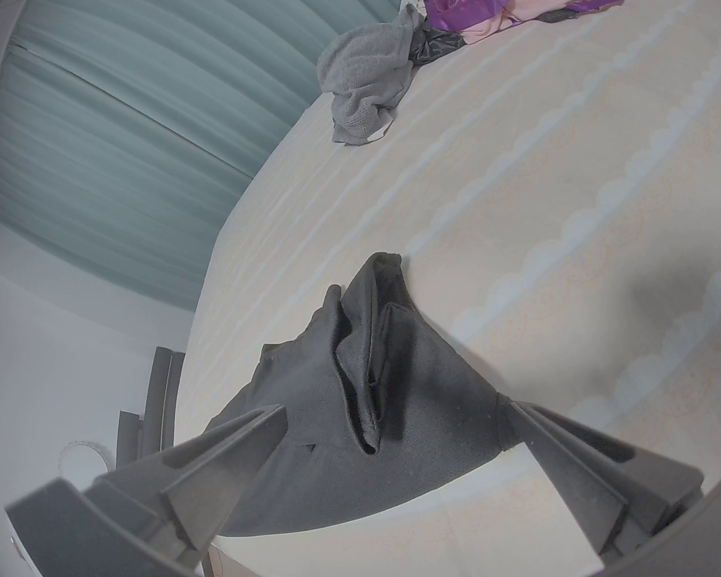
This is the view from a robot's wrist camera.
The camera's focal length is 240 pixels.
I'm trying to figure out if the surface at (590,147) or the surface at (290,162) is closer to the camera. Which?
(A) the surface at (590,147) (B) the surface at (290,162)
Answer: A
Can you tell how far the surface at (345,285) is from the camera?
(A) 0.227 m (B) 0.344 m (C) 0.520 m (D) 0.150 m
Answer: A
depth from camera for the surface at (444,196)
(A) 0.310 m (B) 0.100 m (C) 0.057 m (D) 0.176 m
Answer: D
